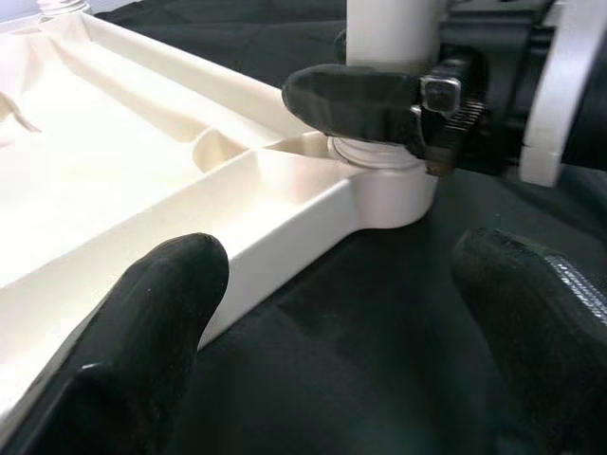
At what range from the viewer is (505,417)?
0.197 ft

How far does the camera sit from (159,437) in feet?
0.18

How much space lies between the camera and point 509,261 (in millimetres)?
66

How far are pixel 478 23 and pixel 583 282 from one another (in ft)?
0.13

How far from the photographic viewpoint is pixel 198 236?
81mm

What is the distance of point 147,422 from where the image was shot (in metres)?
0.05

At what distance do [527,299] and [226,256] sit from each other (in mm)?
59

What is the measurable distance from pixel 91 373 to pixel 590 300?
0.06m

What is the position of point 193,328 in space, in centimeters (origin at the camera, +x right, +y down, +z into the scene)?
(-1.9, 1.8, 6.8)

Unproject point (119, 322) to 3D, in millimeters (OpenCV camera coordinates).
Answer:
(-24, 13, 51)

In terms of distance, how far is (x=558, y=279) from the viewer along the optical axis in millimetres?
56

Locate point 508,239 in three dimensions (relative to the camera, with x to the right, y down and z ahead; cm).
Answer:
(3.8, 0.2, 7.1)

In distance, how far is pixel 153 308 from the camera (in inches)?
2.17

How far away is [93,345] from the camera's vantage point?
4.8 cm

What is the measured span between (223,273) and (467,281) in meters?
0.05

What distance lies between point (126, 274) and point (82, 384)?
0.02m

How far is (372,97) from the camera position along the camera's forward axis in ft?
0.21
